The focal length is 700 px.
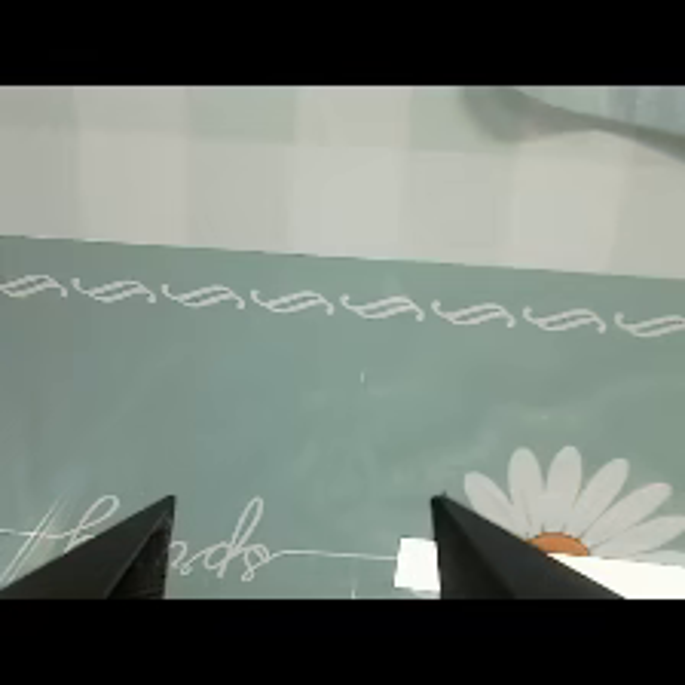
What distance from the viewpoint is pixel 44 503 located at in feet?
1.04

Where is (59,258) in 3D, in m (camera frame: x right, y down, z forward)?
(-0.096, -0.049, 0.282)

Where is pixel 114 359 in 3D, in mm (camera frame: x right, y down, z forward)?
(-77, -9, 296)

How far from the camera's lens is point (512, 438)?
11.95 inches

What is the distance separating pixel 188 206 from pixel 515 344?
14.4 cm

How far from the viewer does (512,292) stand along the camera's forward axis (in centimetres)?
28.1

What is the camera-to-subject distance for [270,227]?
0.902 ft

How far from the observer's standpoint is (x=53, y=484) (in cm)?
31.3

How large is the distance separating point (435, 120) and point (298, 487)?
0.531ft

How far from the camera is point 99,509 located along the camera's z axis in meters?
0.32

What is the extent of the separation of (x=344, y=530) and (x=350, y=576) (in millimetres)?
24

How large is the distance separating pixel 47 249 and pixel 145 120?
0.07 meters

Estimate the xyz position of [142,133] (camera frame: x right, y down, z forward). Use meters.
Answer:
(-0.058, -0.093, 0.262)

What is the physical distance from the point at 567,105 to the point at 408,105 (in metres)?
0.06

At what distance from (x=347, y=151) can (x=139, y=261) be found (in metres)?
0.09

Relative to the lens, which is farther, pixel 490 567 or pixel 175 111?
pixel 175 111

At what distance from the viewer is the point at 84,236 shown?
0.28m

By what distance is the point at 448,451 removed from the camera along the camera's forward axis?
30.7 cm

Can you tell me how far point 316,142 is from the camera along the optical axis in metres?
0.26

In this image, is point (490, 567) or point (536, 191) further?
point (536, 191)

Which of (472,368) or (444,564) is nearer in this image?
(444,564)
